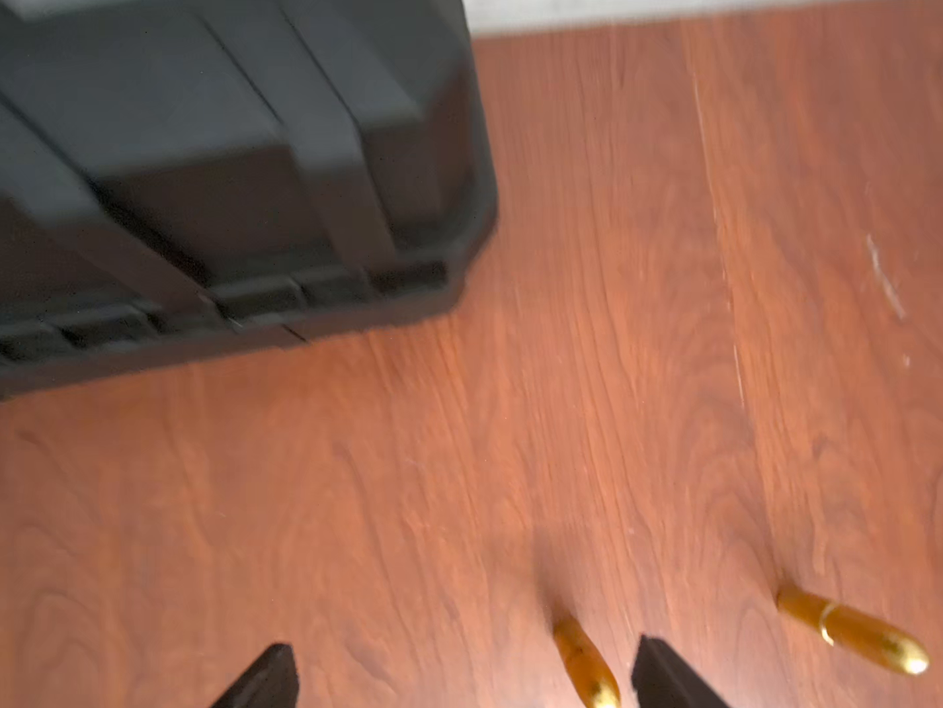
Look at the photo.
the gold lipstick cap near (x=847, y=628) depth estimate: 21.7 cm
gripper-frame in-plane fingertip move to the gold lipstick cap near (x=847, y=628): 18.5 cm to the right; 10.1 cm down
